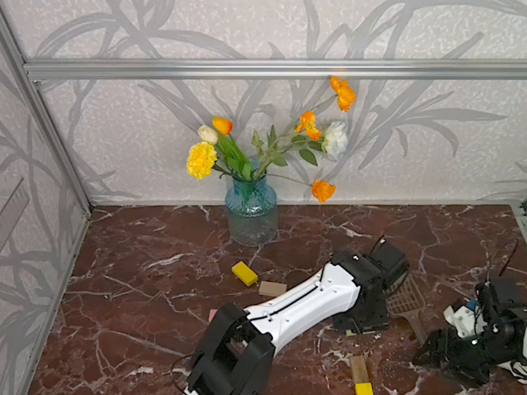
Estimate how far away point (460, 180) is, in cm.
123.0
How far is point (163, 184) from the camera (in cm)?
122.6
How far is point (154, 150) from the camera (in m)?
1.151
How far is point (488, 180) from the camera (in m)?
1.229
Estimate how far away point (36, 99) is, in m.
0.991
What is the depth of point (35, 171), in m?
1.041
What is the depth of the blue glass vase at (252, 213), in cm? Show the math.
Opposite edges: (225, 213), (278, 213)
Actual size ≈ 12.3 cm
Apparent size = 278 - 225 = 53 px
Focal length ≈ 470 px
Depth = focal length · actual size / apparent size = 470 · 12.3 / 53 = 109.1 cm
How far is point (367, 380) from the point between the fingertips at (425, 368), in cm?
11.6
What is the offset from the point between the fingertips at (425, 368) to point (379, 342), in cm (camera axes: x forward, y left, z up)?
11.2, 6.3, 2.4
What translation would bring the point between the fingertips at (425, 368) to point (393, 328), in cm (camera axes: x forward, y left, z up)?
12.9, 3.0, 5.0
